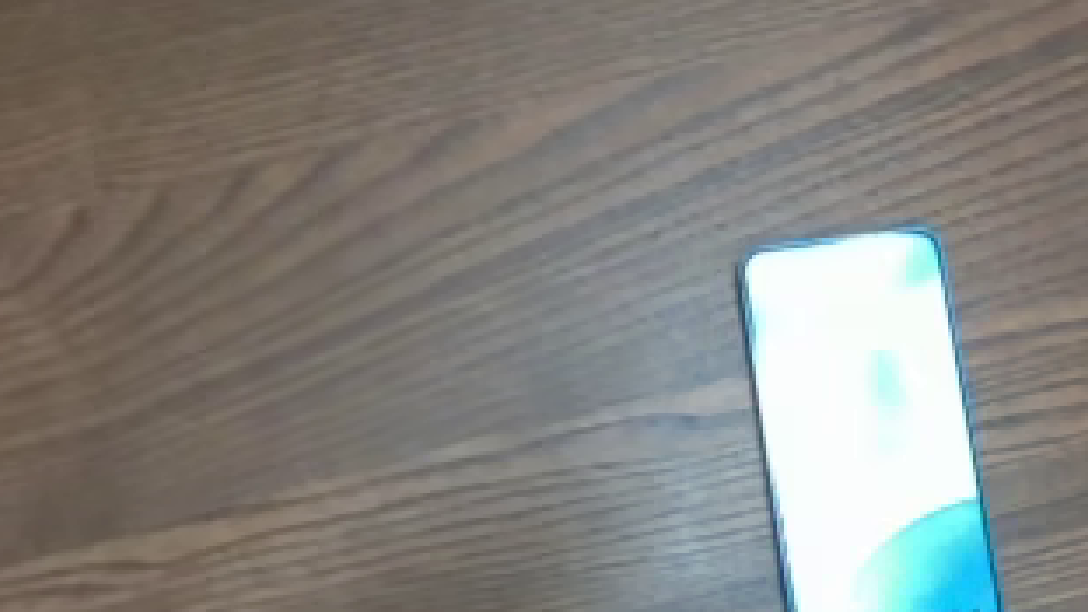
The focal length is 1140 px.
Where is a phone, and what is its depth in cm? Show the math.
Pixel: (851, 319)
Edge pixels: (766, 471), (970, 440)
Size in the image = √((970 - 766)² + (471 - 440)²) = 206 px
Physical size ≈ 7.5 cm
Distance = focal length · physical size / size in the image = 1140 · 7.5 / 206 = 41.5 cm
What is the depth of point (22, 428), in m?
0.40
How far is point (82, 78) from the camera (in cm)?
41.8
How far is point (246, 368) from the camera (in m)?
0.41
